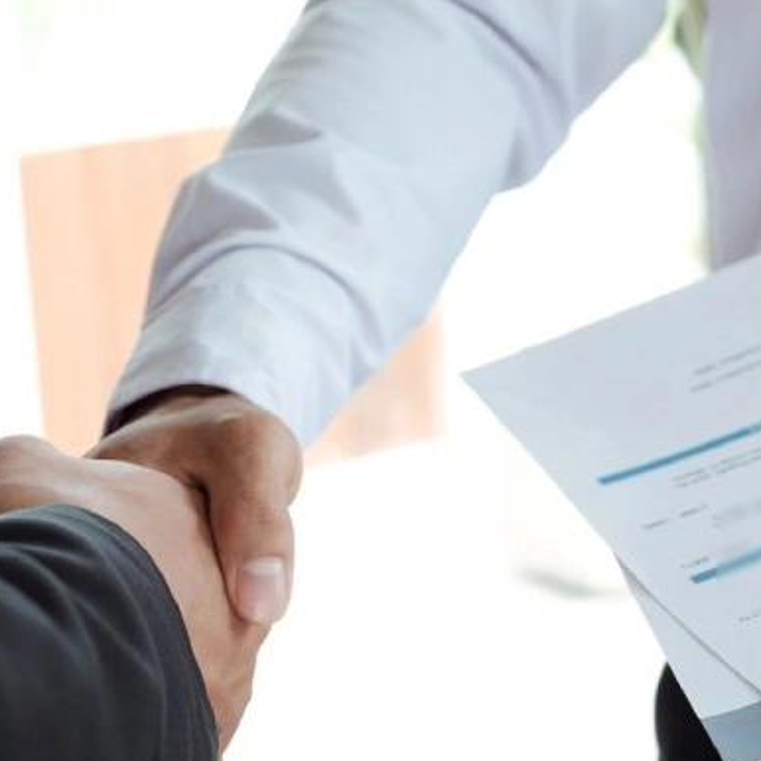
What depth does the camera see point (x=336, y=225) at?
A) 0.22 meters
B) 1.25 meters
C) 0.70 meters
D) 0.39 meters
B) 1.25 meters

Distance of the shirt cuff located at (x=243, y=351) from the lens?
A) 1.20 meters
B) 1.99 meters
A) 1.20 meters

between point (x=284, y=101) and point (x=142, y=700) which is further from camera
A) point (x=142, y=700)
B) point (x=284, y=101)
B) point (x=284, y=101)

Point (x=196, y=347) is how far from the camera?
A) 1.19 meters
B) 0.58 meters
A) 1.19 meters

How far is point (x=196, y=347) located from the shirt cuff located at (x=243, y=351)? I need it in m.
0.02 meters.

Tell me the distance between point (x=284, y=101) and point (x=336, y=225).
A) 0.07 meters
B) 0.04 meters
A) 0.07 meters

